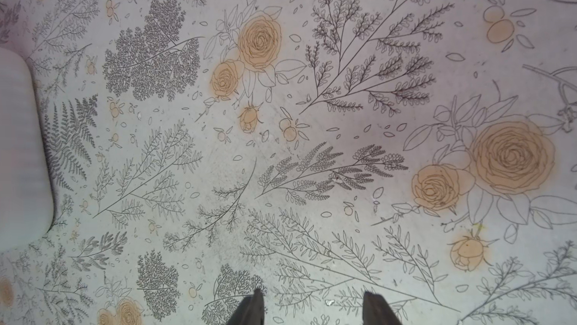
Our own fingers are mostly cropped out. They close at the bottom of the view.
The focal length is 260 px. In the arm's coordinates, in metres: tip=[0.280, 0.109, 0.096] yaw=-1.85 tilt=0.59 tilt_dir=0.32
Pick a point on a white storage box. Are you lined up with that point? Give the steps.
White storage box: at (5, 162)
Going straight down, the gripper lands at: (355, 248)
Error right in the image ≈ -0.367 m
Error up in the image ≈ 0.055 m
Image right, in the arm's axes = (cos(yaw), sin(yaw)) = (cos(-1.85), sin(-1.85)) = (-0.276, -0.961)
Image up, in the arm's axes = (-sin(yaw), cos(yaw)) = (0.961, -0.276)
Move = error right × image right + error up × image up = -0.367 × (-0.276, -0.961) + 0.055 × (0.961, -0.276) = (0.154, 0.338) m
Target = tip + move = (0.280, 0.109) + (0.154, 0.338) = (0.434, 0.447) m
Distance to move = √(0.154² + 0.338²) = 0.371 m
Lined up (within 0.02 m)? 0.371 ≥ 0.02, so no
